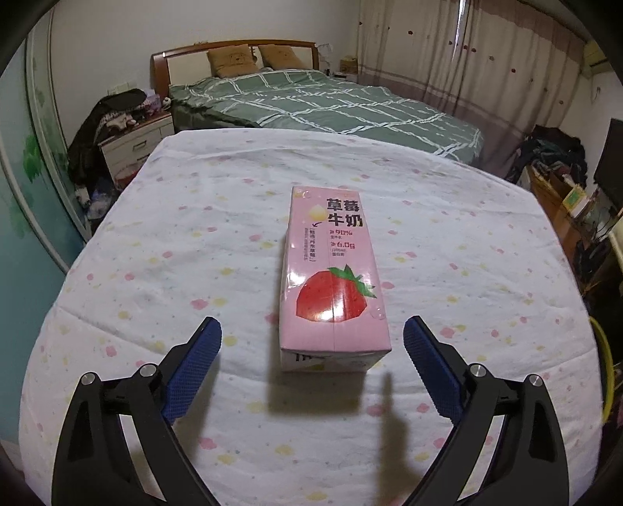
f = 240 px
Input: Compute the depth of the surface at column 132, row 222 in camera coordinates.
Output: 0.178 meters
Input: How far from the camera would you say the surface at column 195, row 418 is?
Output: 0.089 meters
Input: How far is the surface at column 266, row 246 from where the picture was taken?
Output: 0.168 meters
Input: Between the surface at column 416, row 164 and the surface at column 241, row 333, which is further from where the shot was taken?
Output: the surface at column 416, row 164
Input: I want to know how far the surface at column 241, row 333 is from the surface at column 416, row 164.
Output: 0.268 meters
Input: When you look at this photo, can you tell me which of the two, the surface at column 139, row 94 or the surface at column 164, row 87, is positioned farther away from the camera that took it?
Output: the surface at column 164, row 87
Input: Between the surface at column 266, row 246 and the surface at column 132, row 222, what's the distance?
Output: 0.137 meters
